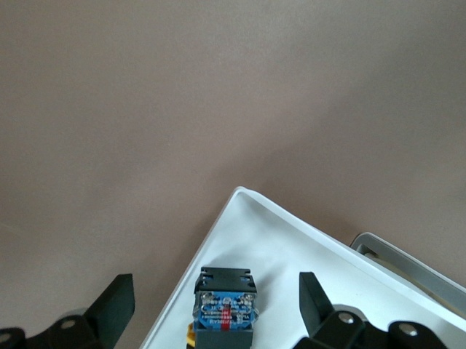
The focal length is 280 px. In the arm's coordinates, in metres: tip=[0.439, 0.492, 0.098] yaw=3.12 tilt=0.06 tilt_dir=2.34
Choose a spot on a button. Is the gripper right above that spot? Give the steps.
Button: pixel (224, 307)
Spot straight below the gripper: (217, 232)
Gap right in the picture ~ 0.004 m
Gap up in the picture ~ -0.020 m
Picture right, in the arm's axes = (cos(yaw), sin(yaw)) = (cos(3.12), sin(3.12)) = (-1.000, 0.022)
Picture up, in the arm's axes = (-sin(yaw), cos(yaw)) = (-0.022, -1.000)
Move = gap right * picture right + gap up * picture up = 0.004 * (-1.000, 0.022) + (-0.020) * (-0.022, -1.000) = (-0.004, 0.020) m
Goal = tip + move = (0.439, 0.492) + (-0.004, 0.020) = (0.435, 0.512) m
Length of the move = sqrt((-0.004)**2 + 0.020**2) = 0.02040 m
Lined up (within 0.02 m)? 0.02040 >= 0.02, so no
